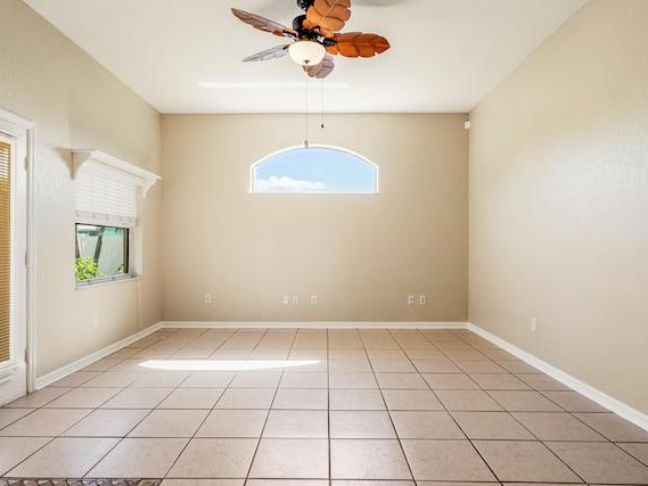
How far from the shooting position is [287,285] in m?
5.42

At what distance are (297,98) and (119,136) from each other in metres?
2.18

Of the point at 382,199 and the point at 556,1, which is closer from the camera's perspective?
the point at 556,1

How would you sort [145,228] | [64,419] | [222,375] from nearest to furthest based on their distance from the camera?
[64,419] < [222,375] < [145,228]

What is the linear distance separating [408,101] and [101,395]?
467cm

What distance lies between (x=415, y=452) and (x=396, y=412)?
1.69 ft

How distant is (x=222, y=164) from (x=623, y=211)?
4.59 metres

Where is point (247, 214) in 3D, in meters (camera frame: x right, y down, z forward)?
(-1.10, -0.41, 5.42)

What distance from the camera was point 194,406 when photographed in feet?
9.10

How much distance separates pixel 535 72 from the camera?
372cm

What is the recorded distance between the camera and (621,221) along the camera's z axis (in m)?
2.70

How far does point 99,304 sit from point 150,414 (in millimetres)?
1816

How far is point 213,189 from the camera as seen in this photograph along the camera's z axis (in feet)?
17.8

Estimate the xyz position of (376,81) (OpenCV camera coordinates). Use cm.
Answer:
(60, -186, 435)

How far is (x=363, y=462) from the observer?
2071mm

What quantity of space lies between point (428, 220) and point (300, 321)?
7.71 feet

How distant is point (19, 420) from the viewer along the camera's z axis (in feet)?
8.25

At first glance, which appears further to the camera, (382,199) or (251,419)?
(382,199)

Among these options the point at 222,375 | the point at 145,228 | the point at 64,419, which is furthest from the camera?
the point at 145,228

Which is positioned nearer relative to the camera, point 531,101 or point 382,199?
point 531,101

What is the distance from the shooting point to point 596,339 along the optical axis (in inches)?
115

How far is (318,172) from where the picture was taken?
552 cm

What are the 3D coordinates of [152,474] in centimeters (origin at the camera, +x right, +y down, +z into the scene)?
(-90, 121, 195)
